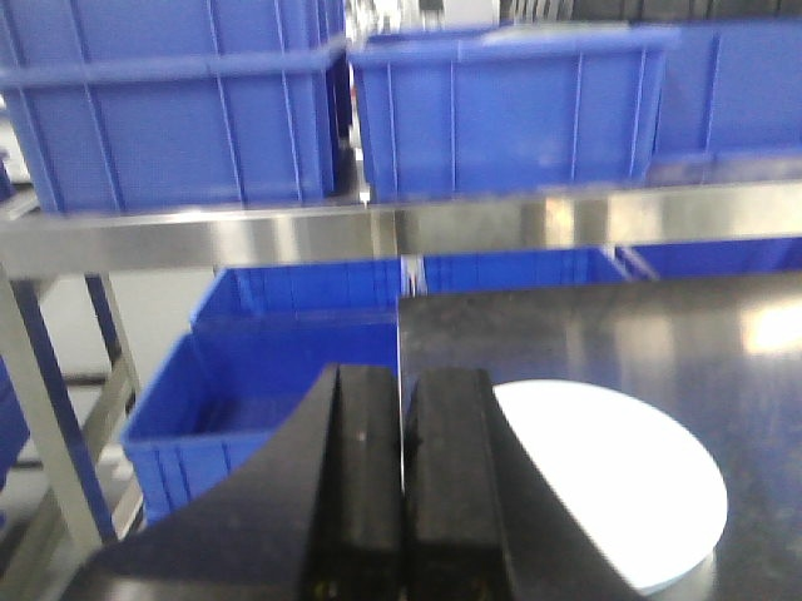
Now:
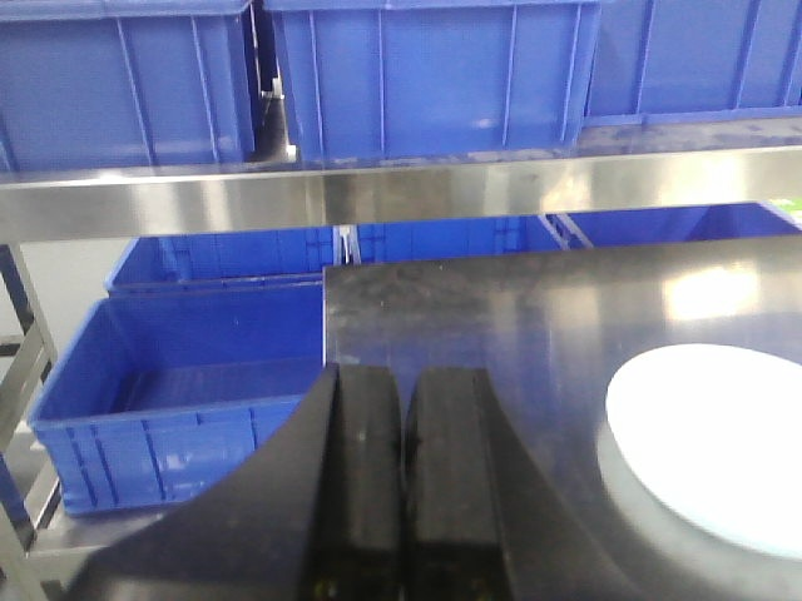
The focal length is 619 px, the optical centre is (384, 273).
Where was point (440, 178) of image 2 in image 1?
[508, 210]
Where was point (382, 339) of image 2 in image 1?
[455, 363]
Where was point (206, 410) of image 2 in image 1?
hidden
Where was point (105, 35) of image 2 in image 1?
[205, 92]
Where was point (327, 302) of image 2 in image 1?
[401, 327]
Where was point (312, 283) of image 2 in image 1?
[381, 321]
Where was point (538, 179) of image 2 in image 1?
[606, 211]
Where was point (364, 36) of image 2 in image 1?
[437, 86]
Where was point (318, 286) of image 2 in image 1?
[388, 321]
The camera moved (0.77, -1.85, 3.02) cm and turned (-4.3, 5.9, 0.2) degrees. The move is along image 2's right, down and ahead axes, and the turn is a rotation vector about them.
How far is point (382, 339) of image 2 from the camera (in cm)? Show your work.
In image 1: (455, 363)
Lens distortion: small
With the camera's turn undone = (455, 363) rotated by (4.3, -5.9, -0.2) degrees = (391, 315)
Parallax in y = 315 − 339 = -24 px
Pixels from centre = 315 − 273 = 42 px
Depth = (focal length × move down − pixels from centre × move ahead) ÷ parallax = (619 × (-1.85) − 42 × 3.02) ÷ (-24) = (-1145.15 − 126.84) ÷ (-24) = -1271.99 ÷ (-24) = 53.0 cm
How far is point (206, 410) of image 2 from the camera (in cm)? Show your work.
In image 1: hidden, so can't triangulate
Depth ≈ 82.3 cm
